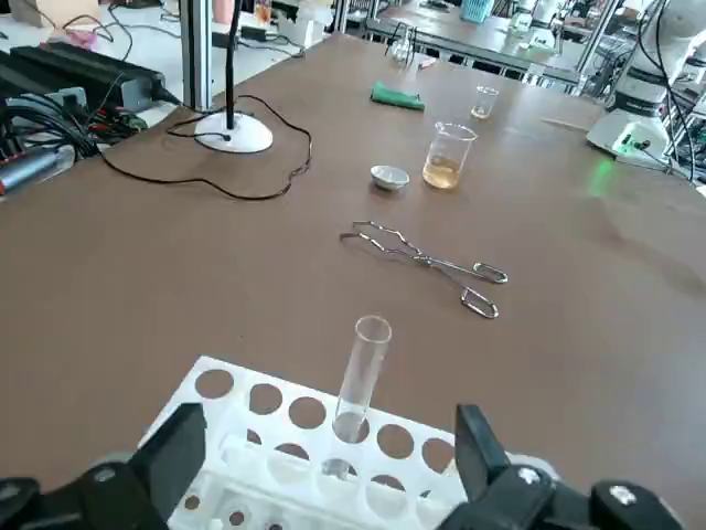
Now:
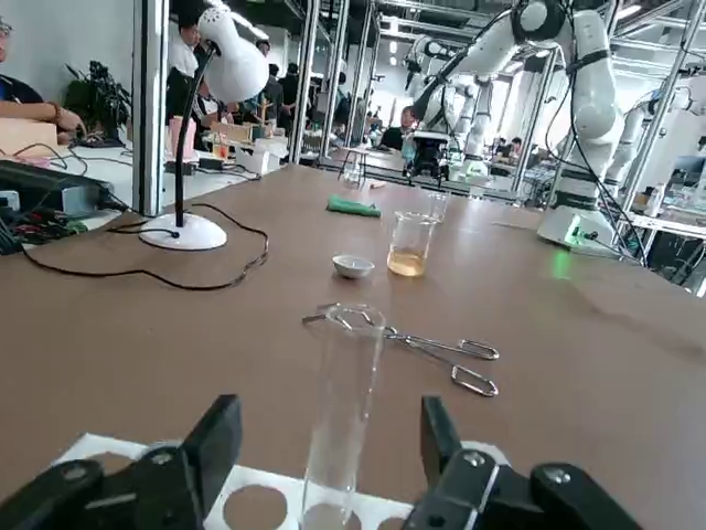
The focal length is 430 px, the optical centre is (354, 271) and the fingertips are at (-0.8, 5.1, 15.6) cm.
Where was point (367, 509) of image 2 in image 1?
[375, 417]
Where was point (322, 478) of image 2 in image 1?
[350, 399]
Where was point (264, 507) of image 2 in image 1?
[312, 412]
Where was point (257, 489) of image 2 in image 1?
[308, 400]
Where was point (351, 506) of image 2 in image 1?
[365, 415]
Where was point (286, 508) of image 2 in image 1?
[325, 414]
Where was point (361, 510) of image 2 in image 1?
[370, 418]
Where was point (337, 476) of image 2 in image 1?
[358, 397]
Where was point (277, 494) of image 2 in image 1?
[319, 404]
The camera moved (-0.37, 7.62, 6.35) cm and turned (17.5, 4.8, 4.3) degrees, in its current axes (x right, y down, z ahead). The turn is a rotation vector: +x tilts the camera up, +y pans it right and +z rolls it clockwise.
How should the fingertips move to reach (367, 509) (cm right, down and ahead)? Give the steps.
Same point in image 1: (375, 417)
Lens distortion: small
Without the rotation = (375, 417) rotated by (-17.5, -4.8, -4.3) degrees = (357, 585)
Parallax in y = 585 - 509 = 76 px
Pixels from centre = 585 - 271 = 314 px
Depth = (focal length × move down - pixels from centre × move ahead) / parallax = (430 × 7.62 - 314 × 6.35) / 76 = (3276.6 - 1993.9) / 76 = 1282.7 / 76 = 16.9 cm
Right of the camera = (x - centre x) × depth / focal length = (367 - 354) × 16.9 / 430 = 0.5 cm
Down from the camera = (y - centre y) × depth / focal length = (509 - 271) × 16.9 / 430 = 9.4 cm
From the fingertips = (right, down, depth) - fingertips = (0.5, 9.4, 16.9) - (-0.8, 5.1, 15.6) = (1.3, 4.3, 1.3) cm
Would closing now pinch that exact spot? no
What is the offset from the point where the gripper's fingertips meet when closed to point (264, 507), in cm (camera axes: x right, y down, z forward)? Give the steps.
Same point in image 1: (312, 412)
Lens distortion: small
Without the rotation = (312, 412) rotated by (-17.5, -4.8, -4.3) degrees = (283, 587)
Parallax in y = 587 - 507 = 80 px
Pixels from centre = 587 - 271 = 316 px
Depth = (focal length × move down - pixels from centre × move ahead) / parallax = (430 × 7.62 - 316 × 6.35) / 80 = (3276.6 - 2006.6) / 80 = 1270 / 80 = 15.9 cm
Right of the camera = (x - centre x) × depth / focal length = (264 - 354) × 15.9 / 430 = -3.3 cm
Down from the camera = (y - centre y) × depth / focal length = (507 - 271) × 15.9 / 430 = 8.7 cm
From the fingertips = (right, down, depth) - fingertips = (-3.3, 8.7, 15.9) - (-0.8, 5.1, 15.6) = (-2.5, 3.6, 0.3) cm
Would closing now pinch that exact spot? no
